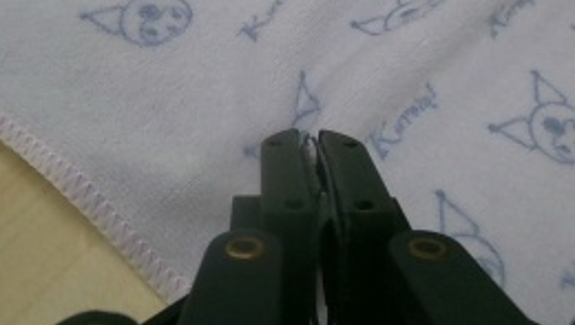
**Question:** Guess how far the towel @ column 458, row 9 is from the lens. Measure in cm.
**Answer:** Around 16.4 cm.

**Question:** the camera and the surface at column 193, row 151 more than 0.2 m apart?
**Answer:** No

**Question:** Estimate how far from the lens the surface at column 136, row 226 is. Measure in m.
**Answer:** Roughly 0.091 m from the viewpoint.

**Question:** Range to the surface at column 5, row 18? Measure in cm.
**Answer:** I'd say 11.5 cm.

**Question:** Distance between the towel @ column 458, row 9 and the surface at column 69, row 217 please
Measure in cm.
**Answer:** approx 13.9 cm

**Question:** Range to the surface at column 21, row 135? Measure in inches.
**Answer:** I'd estimate 3.7 in.

